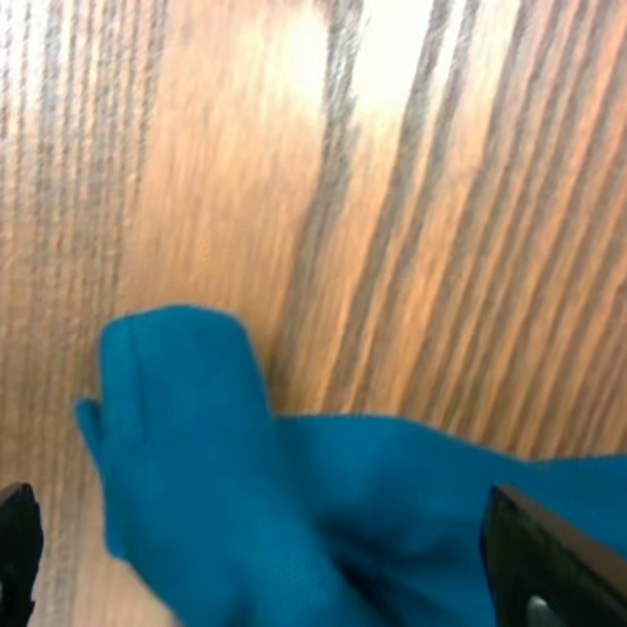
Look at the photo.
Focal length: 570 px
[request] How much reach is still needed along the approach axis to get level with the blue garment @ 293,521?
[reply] I'd say 6 millimetres.
